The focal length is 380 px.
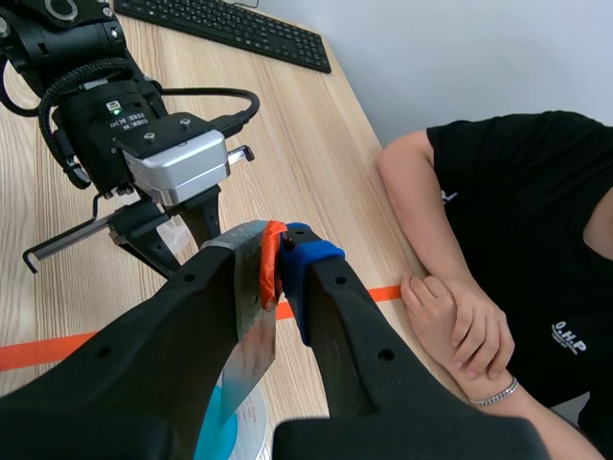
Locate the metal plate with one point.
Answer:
(247, 335)

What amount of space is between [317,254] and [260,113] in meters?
0.560

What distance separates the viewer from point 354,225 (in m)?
0.583

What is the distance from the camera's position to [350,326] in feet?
0.246

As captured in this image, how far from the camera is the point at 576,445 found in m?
0.463

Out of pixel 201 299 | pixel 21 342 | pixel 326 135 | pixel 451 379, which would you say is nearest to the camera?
pixel 201 299

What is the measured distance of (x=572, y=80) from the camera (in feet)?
2.370

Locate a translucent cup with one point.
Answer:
[173,235]

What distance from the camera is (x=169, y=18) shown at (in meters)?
0.620

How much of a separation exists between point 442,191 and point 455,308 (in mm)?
243

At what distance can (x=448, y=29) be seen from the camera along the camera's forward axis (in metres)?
0.763

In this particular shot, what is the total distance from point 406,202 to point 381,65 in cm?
41.7

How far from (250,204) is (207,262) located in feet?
1.373

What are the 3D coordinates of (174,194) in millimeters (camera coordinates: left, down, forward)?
(69, -17, 189)

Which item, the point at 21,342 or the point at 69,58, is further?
the point at 21,342

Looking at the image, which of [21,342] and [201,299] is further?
[21,342]

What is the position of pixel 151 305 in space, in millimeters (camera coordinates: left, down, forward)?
(33, 16, 77)

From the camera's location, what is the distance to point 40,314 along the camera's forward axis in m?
0.327

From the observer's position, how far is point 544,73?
736 millimetres
